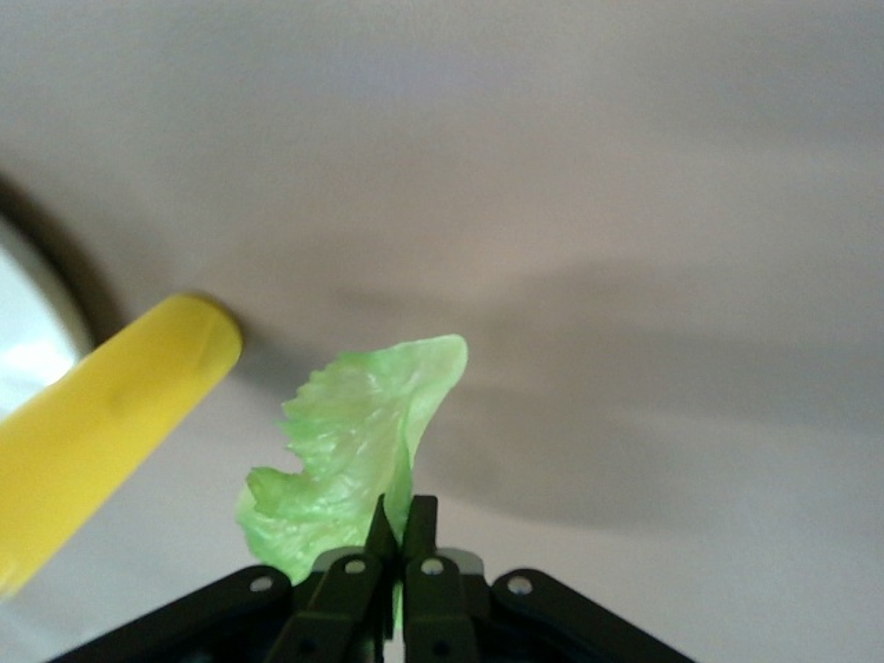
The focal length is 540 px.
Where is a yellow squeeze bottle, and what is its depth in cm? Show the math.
Location: (80, 435)
Edges: (46, 390), (131, 471)
Span in the image = √((131 - 46)² + (471 - 390)²) = 117 px
Actual span ≈ 4.2 cm
Distance from the camera = focal length · actual span / span in the image = 540 · 4.2 / 117 = 19.4 cm
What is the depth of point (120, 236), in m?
0.232
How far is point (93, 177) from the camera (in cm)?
21.8
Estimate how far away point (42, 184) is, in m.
0.227
